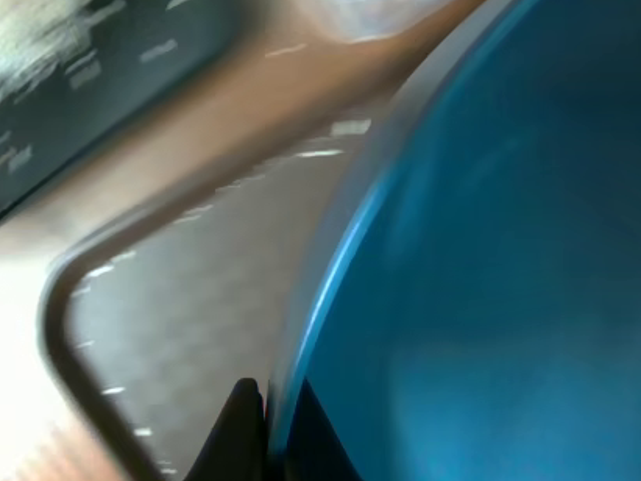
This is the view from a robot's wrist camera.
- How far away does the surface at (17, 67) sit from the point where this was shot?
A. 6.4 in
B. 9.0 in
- B
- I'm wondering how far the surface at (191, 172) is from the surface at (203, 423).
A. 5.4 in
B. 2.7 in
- A
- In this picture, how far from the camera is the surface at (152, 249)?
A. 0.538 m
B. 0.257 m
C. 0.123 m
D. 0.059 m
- B
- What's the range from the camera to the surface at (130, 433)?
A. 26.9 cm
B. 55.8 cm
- A
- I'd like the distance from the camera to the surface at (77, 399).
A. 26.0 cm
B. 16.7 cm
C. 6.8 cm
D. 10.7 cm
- A
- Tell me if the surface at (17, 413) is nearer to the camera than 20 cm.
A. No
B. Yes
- A
